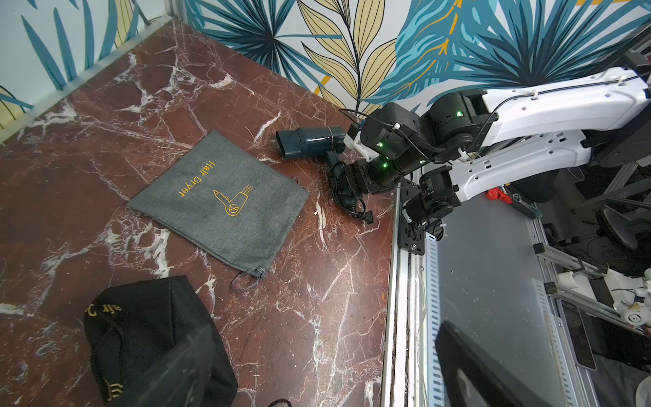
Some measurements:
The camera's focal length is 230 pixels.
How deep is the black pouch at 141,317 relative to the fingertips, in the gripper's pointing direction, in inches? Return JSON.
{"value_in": 4.3}
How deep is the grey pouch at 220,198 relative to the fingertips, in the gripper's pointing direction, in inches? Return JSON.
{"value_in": 13.1}
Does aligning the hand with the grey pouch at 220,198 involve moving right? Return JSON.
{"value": false}
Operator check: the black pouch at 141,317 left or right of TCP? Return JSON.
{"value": "left"}
